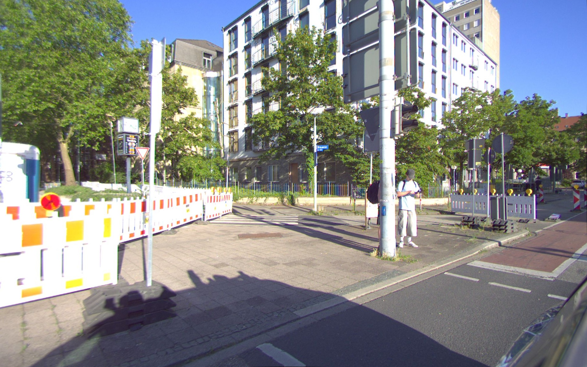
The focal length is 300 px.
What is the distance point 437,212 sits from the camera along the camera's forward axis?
654 inches

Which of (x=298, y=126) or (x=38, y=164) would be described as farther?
(x=298, y=126)

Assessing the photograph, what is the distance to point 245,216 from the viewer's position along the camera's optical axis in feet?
45.7

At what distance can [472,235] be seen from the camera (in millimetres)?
8359

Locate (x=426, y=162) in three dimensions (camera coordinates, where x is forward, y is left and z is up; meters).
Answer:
(21.62, -9.77, 1.20)

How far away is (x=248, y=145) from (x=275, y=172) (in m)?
6.69

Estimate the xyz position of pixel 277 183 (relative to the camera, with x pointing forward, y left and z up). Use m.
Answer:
(28.16, 1.13, -0.31)

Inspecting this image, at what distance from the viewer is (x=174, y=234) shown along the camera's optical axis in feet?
28.4

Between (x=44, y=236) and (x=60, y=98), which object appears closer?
(x=44, y=236)

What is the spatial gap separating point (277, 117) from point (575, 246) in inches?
609

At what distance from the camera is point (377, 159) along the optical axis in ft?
66.0

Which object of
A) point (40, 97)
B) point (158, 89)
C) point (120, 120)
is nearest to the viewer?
point (158, 89)

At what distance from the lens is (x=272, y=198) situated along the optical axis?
759 inches

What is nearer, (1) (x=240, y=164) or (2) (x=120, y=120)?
(2) (x=120, y=120)

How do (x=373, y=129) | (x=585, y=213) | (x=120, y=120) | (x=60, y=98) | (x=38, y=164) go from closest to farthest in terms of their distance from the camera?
(x=373, y=129) → (x=38, y=164) → (x=585, y=213) → (x=120, y=120) → (x=60, y=98)

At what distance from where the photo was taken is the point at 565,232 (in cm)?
935

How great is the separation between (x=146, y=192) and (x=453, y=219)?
19.8m

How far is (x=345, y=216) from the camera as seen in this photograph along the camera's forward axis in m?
14.2

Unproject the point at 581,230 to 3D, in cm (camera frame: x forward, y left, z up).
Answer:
(983, -944, -156)

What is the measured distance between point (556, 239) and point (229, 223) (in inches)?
394

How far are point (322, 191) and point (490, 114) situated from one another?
13618 mm

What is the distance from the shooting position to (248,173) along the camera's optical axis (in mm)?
31951

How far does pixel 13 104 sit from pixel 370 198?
104 feet
